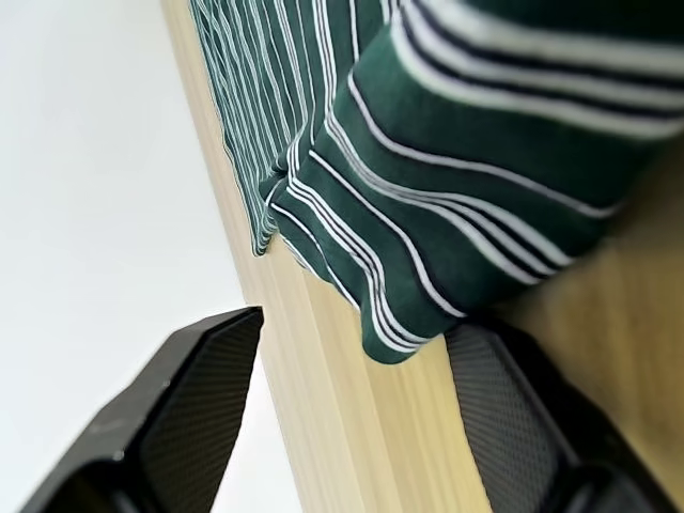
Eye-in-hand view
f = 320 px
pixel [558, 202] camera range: 0.061 metres
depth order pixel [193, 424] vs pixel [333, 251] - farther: pixel [333, 251]
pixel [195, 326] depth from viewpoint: 0.076 metres
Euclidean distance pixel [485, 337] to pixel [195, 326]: 0.066 metres
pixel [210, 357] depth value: 0.069 metres
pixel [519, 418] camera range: 0.058 metres
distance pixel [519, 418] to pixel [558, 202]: 0.040 metres
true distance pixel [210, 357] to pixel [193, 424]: 0.013 metres
